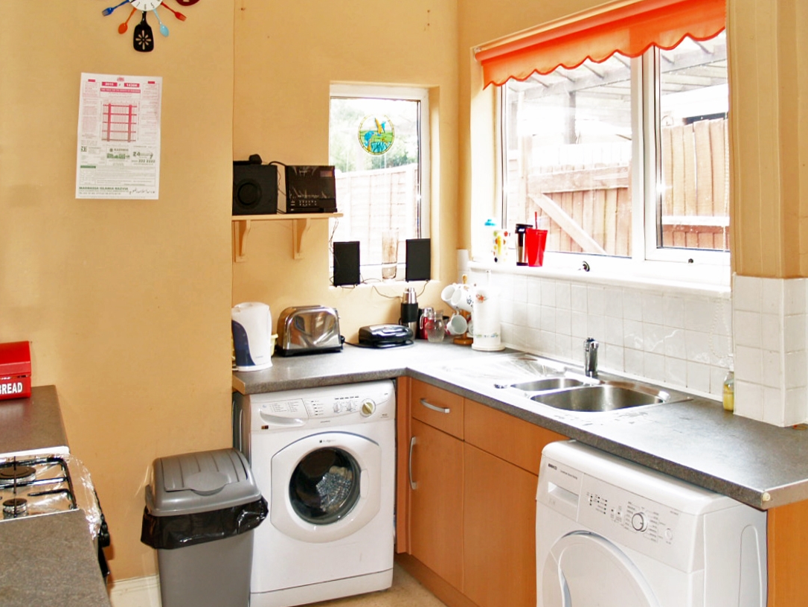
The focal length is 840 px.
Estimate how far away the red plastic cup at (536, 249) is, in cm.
363.7
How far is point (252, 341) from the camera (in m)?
3.29
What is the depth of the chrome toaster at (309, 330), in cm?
356.6
